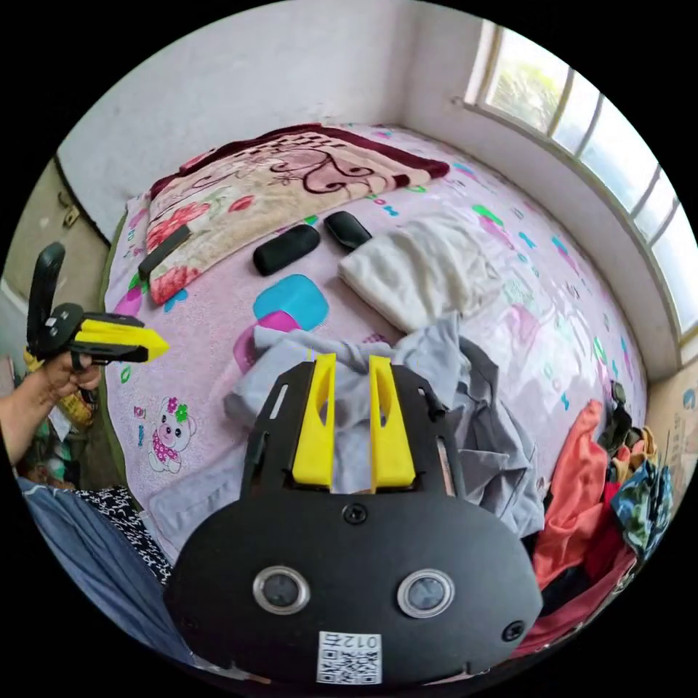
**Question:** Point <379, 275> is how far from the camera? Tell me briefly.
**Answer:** Roughly 36.7 centimetres.

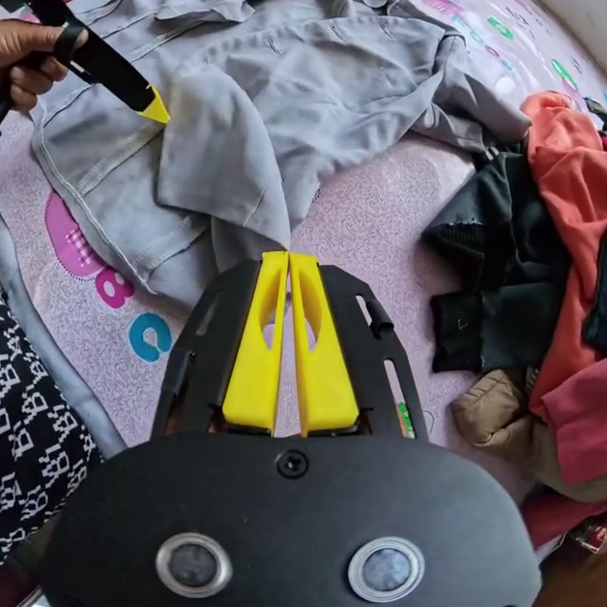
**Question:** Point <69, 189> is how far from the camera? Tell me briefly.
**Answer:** Roughly 20.8 centimetres.

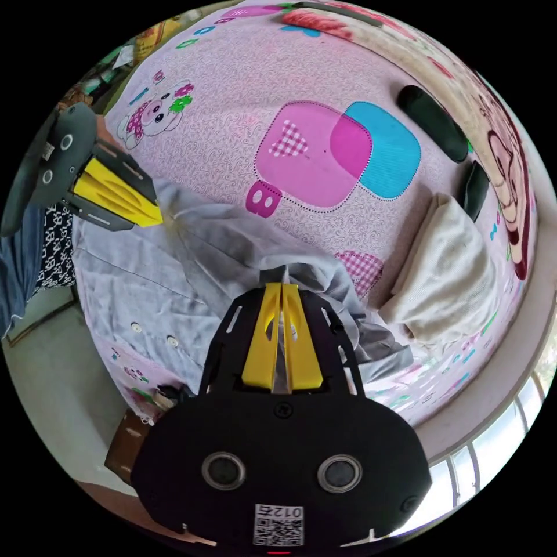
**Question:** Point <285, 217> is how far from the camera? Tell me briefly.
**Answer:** Roughly 19.5 centimetres.

